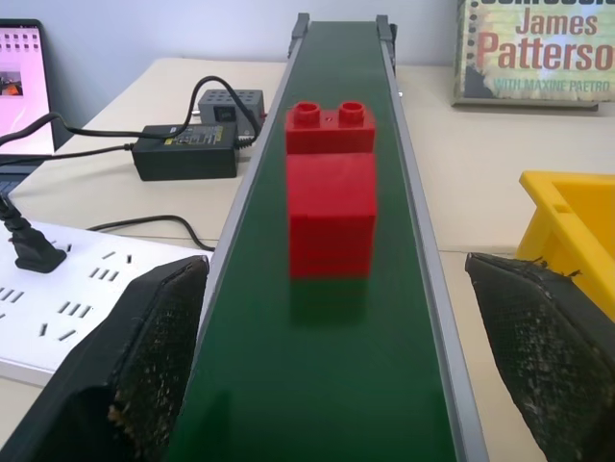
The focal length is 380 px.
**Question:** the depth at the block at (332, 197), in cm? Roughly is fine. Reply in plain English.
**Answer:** The distance between the lens and the block at (332, 197) is 13 cm.

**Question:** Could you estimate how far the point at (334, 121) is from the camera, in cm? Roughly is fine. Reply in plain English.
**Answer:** The point at (334, 121) is at a depth of 14 cm.

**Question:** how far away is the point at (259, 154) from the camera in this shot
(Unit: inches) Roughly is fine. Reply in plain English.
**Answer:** The point at (259, 154) has a depth from the camera of 9 in.

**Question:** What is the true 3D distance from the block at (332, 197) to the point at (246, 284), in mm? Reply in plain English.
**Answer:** The distance separating the block at (332, 197) and the point at (246, 284) is roughly 49 mm.

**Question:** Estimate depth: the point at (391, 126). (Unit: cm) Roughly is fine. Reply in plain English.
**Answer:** The range from the camera to the point at (391, 126) is 25 cm.

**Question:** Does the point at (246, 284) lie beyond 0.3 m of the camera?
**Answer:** No.

